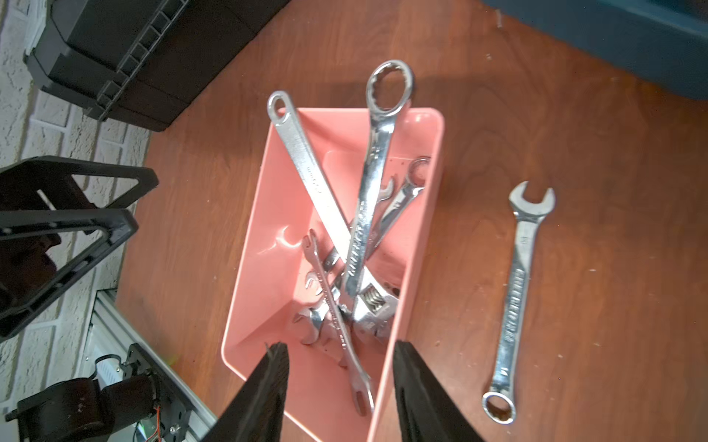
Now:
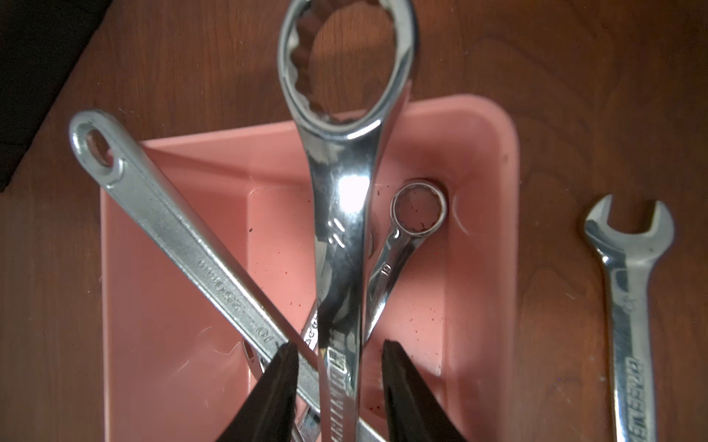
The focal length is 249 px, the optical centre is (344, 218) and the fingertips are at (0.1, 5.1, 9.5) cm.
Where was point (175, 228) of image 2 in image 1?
[301, 149]
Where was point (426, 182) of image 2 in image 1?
[426, 158]
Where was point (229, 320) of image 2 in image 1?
[313, 201]
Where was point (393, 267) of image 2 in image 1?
[400, 205]
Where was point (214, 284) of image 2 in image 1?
[311, 179]
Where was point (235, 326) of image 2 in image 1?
[314, 205]
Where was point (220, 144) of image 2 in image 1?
[327, 114]
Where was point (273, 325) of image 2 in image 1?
[333, 204]
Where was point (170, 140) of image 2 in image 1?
[304, 109]
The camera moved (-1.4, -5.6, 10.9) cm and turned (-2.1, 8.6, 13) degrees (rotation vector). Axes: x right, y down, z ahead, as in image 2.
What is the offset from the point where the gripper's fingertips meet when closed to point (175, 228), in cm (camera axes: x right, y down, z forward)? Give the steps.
Same point in image 1: (301, 149)
Lens distortion: small, but non-square pixels can throw off triangulation
Depth: about 9.9 cm
Right of the camera = (x - centre x) * depth / focal length = (175 - 344) * 9.9 / 249 = -6.7 cm
Down from the camera = (y - centre y) * depth / focal length = (228 - 218) * 9.9 / 249 = 0.4 cm
Offset = (right, down, depth) - fingertips = (-6.7, 0.4, 9.9) - (0.1, 5.1, 9.5) = (-6.8, -4.7, 0.4) cm
Would closing now pinch that exact spot? no
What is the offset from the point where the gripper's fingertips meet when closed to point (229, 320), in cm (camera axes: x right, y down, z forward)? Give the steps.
Same point in image 1: (313, 201)
Lens distortion: small, but non-square pixels can throw off triangulation
Depth: about 10.6 cm
Right of the camera: about -4.9 cm
Down from the camera: about 4.1 cm
Offset = (right, down, depth) - fingertips = (-4.9, 4.1, 10.6) - (0.1, 5.1, 9.5) = (-5.0, -1.0, 1.1) cm
Would closing now pinch that exact spot? maybe
